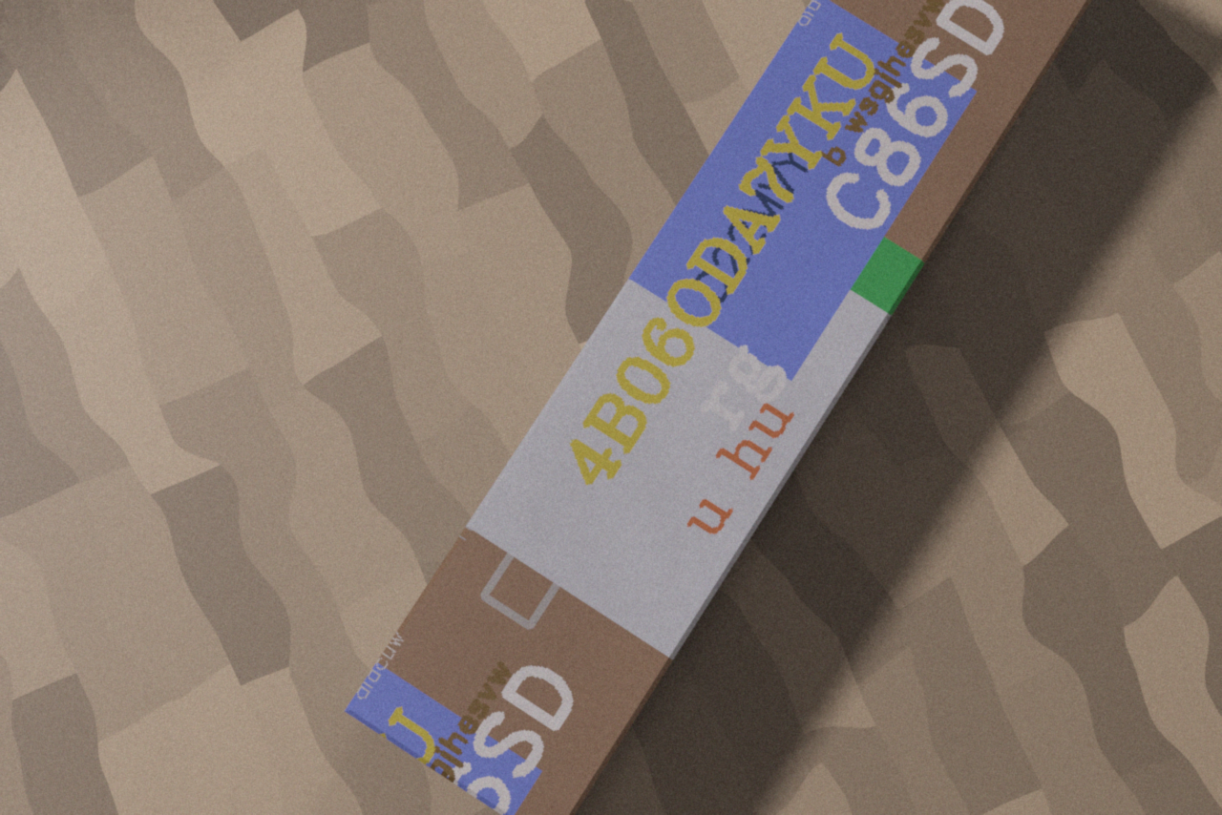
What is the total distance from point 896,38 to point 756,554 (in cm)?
10.0

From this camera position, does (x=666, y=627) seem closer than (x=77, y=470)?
Yes

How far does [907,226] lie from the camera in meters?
0.326

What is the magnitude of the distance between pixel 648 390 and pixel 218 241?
0.102 m

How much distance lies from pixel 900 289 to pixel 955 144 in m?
0.027

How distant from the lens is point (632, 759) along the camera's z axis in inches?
14.18

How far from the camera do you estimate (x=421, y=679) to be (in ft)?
1.033

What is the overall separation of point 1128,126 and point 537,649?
0.161 metres

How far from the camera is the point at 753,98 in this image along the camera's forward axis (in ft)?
1.080

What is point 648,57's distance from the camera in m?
0.380

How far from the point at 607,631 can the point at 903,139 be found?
97mm

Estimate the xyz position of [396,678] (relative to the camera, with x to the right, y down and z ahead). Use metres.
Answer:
(-0.035, 0.044, 0.315)

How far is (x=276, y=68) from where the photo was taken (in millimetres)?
379

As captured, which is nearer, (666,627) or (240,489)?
(666,627)

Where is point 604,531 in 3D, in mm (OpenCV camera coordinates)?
(-1, 20, 318)

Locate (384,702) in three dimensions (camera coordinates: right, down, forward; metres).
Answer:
(-0.037, 0.048, 0.314)

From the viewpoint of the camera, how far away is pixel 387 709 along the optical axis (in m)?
0.314

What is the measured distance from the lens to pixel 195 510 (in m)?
0.366

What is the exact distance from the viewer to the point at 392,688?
0.315m

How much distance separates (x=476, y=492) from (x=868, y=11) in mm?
115
